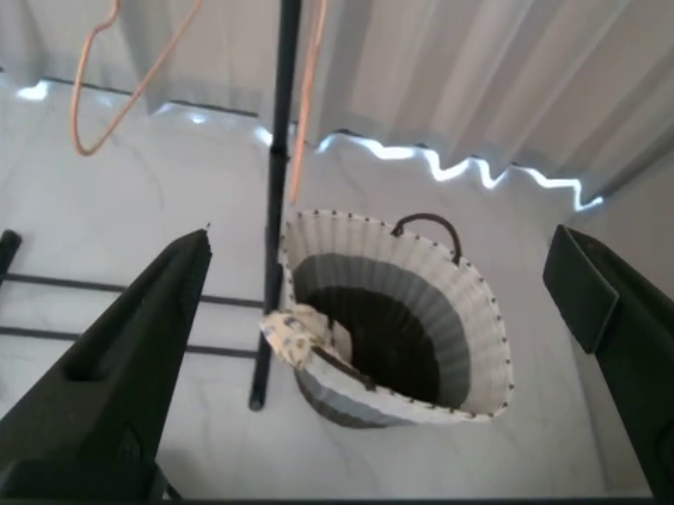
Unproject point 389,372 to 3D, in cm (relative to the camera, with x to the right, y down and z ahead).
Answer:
(13.4, 30.3, 114.4)

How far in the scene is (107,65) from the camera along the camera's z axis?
57.91 inches

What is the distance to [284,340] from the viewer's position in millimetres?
743

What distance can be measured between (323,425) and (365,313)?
307 mm

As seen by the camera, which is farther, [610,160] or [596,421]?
[610,160]

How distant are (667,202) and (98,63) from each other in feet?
5.647

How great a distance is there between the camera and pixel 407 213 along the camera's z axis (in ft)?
4.997

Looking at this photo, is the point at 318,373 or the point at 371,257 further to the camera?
the point at 371,257

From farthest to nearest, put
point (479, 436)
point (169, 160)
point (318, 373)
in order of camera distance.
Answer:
point (169, 160) > point (479, 436) > point (318, 373)

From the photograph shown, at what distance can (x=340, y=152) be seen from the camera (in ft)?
5.247

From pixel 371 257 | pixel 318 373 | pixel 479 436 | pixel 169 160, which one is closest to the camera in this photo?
pixel 318 373

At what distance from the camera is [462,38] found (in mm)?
1240

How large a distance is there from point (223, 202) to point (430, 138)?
743 mm

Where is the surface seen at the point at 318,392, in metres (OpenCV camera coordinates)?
(-0.040, 0.303, 0.984)

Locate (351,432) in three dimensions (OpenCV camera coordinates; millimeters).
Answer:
(39, 464, 1164)

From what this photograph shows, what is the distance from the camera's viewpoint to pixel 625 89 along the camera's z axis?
129.3 centimetres

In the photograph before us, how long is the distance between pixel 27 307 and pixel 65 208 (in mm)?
312

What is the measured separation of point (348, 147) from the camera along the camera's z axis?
1.615 m

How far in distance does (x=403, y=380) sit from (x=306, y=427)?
275 millimetres

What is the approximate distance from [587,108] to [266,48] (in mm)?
998

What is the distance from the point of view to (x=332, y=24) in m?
1.183

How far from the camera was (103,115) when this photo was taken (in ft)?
4.924
